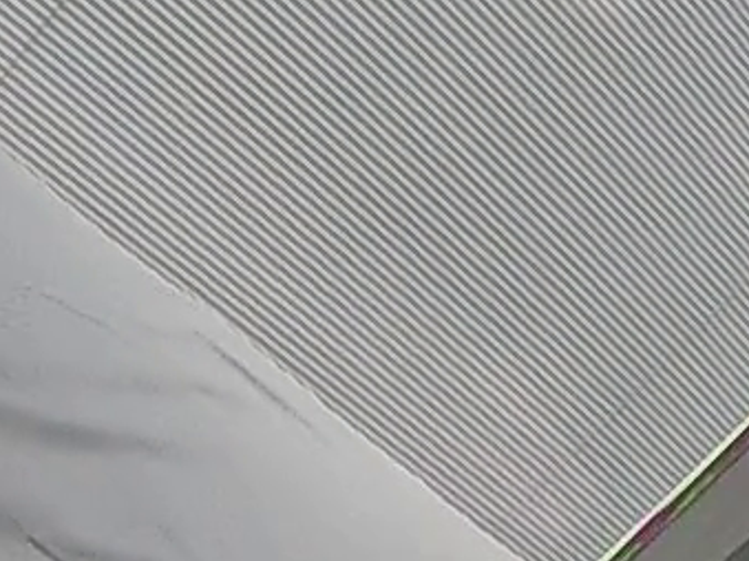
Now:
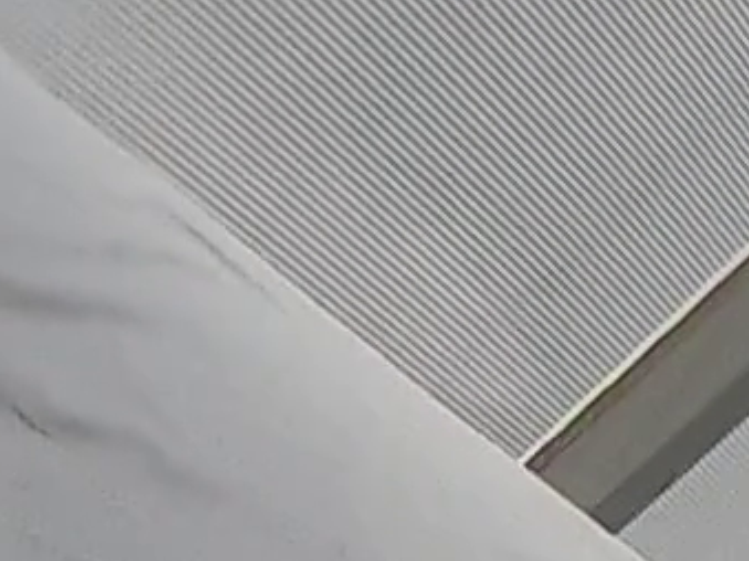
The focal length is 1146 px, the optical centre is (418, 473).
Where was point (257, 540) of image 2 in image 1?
out of view
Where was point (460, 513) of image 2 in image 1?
out of view
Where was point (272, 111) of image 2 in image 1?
[320, 246]
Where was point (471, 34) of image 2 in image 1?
[514, 168]
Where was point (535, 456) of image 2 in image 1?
out of view
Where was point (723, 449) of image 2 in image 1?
out of view
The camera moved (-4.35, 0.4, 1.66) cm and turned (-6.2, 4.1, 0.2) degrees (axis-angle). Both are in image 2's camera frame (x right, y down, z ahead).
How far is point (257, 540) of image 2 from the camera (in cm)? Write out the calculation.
Match in image 1: out of view, so can't triangulate
Estimated depth ≈ 65.4 cm
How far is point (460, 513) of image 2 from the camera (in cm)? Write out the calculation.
Match in image 1: out of view, so can't triangulate
Estimated depth ≈ 104.3 cm
